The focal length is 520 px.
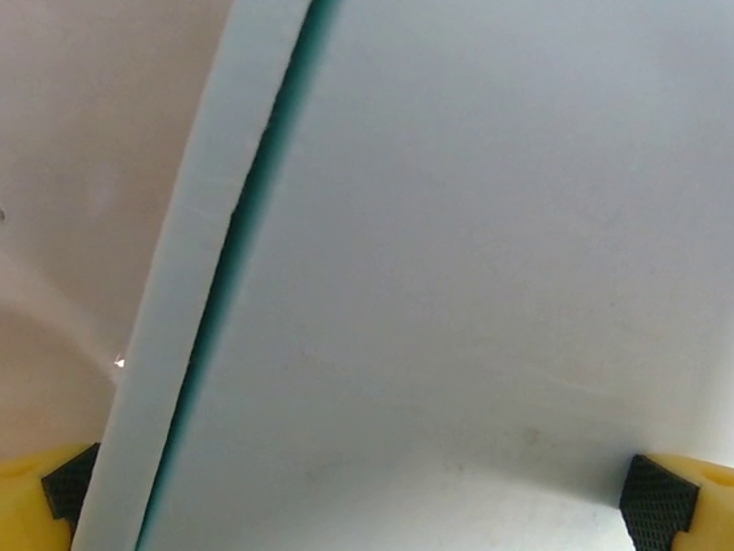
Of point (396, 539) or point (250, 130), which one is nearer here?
point (250, 130)

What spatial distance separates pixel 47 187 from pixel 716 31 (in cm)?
11.2

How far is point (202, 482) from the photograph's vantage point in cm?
7.5

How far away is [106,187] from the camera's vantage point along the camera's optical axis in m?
0.09

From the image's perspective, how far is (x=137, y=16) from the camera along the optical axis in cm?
7.9

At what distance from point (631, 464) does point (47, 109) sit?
115mm

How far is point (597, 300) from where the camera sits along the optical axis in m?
0.09

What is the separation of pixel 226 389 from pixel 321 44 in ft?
0.16

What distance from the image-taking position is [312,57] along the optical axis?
70mm

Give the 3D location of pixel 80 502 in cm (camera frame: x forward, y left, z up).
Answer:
(8.3, 4.6, -3.7)

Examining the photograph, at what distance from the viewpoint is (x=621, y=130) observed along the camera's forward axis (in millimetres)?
85

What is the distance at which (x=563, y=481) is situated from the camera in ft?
0.31

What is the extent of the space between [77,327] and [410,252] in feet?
0.20

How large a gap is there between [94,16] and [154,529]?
76 mm

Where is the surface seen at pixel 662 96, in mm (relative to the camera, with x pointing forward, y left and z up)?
(86, -49, 30)

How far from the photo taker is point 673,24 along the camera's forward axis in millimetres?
83

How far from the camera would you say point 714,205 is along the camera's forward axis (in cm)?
9.6

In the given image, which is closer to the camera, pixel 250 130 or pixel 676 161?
pixel 250 130

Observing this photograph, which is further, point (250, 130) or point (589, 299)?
point (589, 299)

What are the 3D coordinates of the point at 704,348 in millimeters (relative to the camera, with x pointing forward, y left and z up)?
(97, -63, -14)
